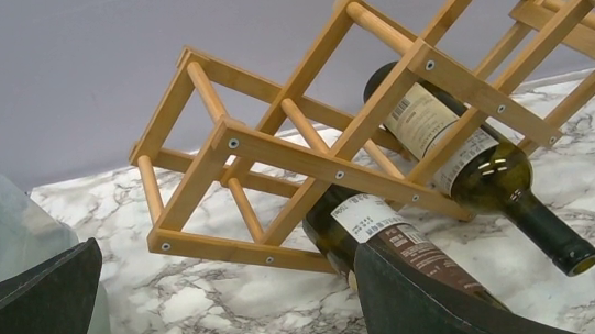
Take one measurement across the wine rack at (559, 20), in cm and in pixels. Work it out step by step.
Real size: about 19.2 cm
Opposite edges: (333, 7), (405, 204)
Size in the image = sqrt((405 - 333)^2 + (204 - 7)^2) = 210 px
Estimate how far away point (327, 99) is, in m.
0.62
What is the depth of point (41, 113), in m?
0.60
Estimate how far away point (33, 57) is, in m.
0.54
